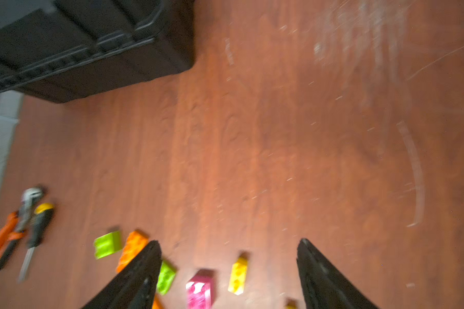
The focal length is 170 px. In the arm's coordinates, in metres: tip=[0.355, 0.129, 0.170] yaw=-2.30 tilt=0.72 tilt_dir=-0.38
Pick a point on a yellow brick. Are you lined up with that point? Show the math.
Yellow brick: at (238, 276)
Where the gripper would land if lowered vertically: (264, 214)
Error right in the image ≈ -0.035 m
Error up in the image ≈ -0.074 m
Image right, in the arm's axes = (cos(yaw), sin(yaw)) = (cos(-2.30), sin(-2.30)) = (-0.666, -0.746)
Image up, in the arm's axes = (-sin(yaw), cos(yaw)) = (0.746, -0.666)
Move = error right × image right + error up × image up = -0.035 × (-0.666, -0.746) + (-0.074) × (0.746, -0.666) = (-0.032, 0.075) m
Target = tip + move = (0.355, 0.129) + (-0.032, 0.075) = (0.323, 0.204) m
Distance to move = √((-0.032)² + 0.075²) = 0.082 m
Lined up (within 0.02 m)? 0.082 ≥ 0.02, so no
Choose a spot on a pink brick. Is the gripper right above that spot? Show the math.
Pink brick: at (200, 291)
Where the gripper would land if lowered vertically: (264, 214)
Error right in the image ≈ -0.086 m
Error up in the image ≈ -0.094 m
Image right, in the arm's axes = (cos(yaw), sin(yaw)) = (cos(-2.30), sin(-2.30)) = (-0.666, -0.746)
Image up, in the arm's axes = (-sin(yaw), cos(yaw)) = (0.746, -0.666)
Move = error right × image right + error up × image up = -0.086 × (-0.666, -0.746) + (-0.094) × (0.746, -0.666) = (-0.013, 0.127) m
Target = tip + move = (0.355, 0.129) + (-0.013, 0.127) = (0.342, 0.256) m
Distance to move = √((-0.013)² + 0.127²) = 0.128 m
Lined up (within 0.02 m)? 0.128 ≥ 0.02, so no
